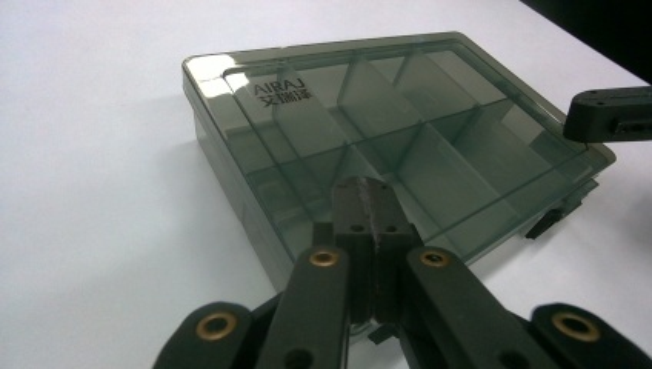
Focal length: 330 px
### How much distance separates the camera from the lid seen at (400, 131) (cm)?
16.1

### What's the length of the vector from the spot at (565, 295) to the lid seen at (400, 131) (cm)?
12.3

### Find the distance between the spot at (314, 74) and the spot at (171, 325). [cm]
14.5

